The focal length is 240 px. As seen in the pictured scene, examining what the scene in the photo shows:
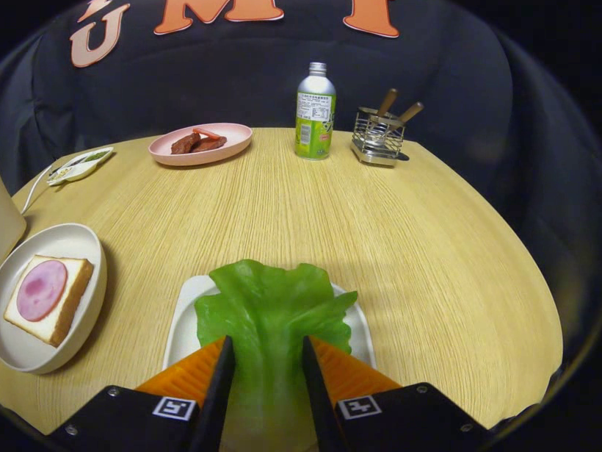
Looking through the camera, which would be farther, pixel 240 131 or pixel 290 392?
pixel 240 131

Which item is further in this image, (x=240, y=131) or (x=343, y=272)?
(x=240, y=131)

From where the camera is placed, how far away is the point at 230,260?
0.715 feet

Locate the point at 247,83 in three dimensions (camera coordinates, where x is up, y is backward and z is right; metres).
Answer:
(0.466, -0.555, -0.133)

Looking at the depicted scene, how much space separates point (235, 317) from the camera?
145 mm

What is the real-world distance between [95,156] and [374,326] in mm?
678

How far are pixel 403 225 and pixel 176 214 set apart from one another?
0.284 m

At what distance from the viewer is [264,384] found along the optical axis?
109mm

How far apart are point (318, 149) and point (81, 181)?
0.491 metres

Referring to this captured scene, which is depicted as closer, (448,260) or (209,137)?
(448,260)

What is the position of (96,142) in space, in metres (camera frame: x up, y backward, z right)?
(0.406, -0.635, -0.778)

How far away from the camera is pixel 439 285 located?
0.210 metres

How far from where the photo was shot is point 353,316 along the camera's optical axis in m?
0.162

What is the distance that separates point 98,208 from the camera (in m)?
0.269

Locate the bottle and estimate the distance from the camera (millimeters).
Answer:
[315,114], 361 millimeters

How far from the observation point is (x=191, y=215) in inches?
10.64

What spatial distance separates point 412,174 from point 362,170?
0.354ft

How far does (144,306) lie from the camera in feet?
0.526
